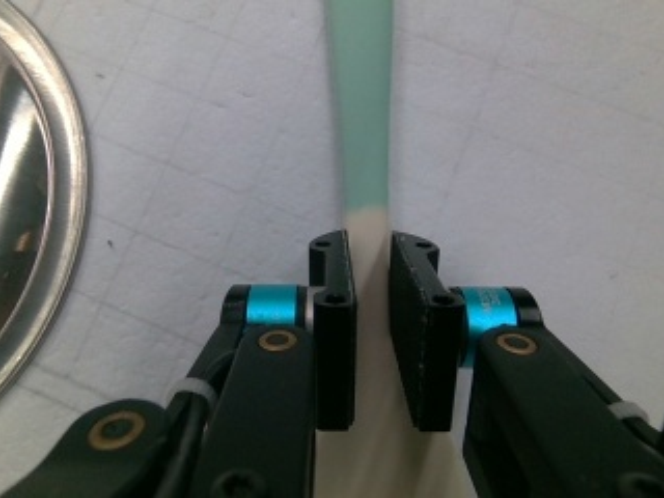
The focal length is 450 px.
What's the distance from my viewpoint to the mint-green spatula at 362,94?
Its depth is about 4.8 in.
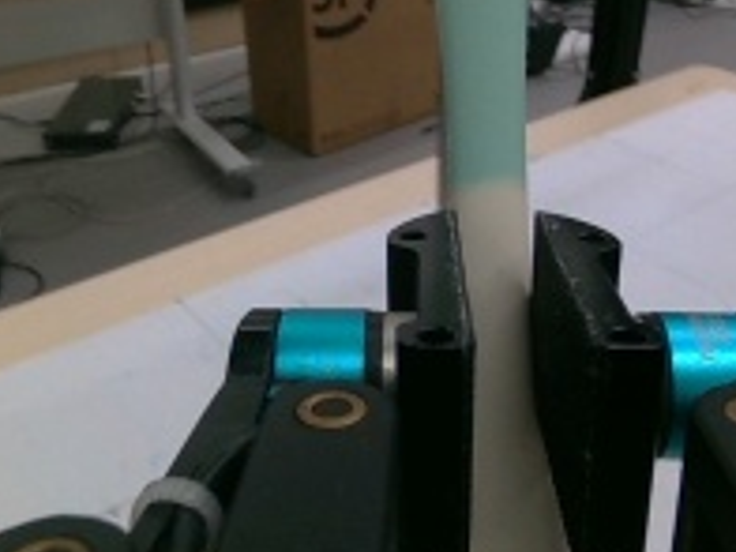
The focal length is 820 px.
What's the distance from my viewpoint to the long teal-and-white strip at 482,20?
Its depth is about 3.8 in.
